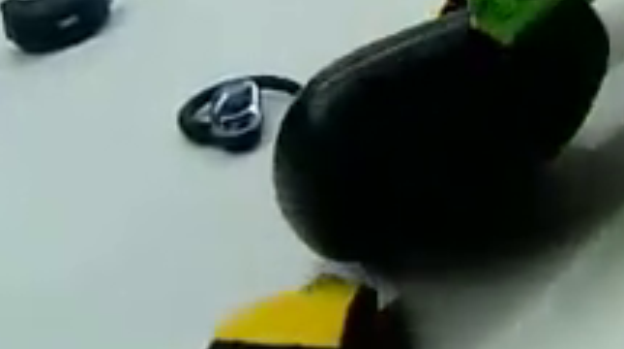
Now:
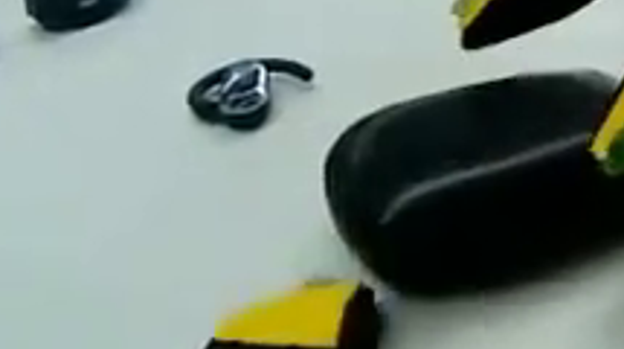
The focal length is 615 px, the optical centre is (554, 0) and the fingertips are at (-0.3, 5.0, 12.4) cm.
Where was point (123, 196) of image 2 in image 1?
[115, 228]
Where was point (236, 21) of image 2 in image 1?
[218, 34]
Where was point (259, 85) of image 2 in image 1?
[252, 105]
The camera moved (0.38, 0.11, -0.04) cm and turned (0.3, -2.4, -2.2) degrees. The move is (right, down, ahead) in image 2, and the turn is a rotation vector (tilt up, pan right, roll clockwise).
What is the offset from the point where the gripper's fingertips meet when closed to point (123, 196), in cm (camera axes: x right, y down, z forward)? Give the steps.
In image 1: (115, 228)
Lens distortion: too large to triangulate
Depth ≈ 14.4 cm
Right of the camera ≈ -12.9 cm
Down from the camera ≈ 5.8 cm
Offset = (right, down, depth) - fingertips = (-12.9, 5.8, 14.4) - (-0.3, 5.0, 12.4) = (-12.6, 0.8, 2.0) cm
Between the fingers? no
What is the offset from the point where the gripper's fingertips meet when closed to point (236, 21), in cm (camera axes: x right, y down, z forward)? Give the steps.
In image 1: (218, 34)
Lens distortion: too large to triangulate
Depth ≈ 27.5 cm
Right of the camera ≈ -15.7 cm
Down from the camera ≈ 1.0 cm
Offset = (right, down, depth) - fingertips = (-15.7, 1.0, 27.5) - (-0.3, 5.0, 12.4) = (-15.4, -4.0, 15.1) cm
Between the fingers? no
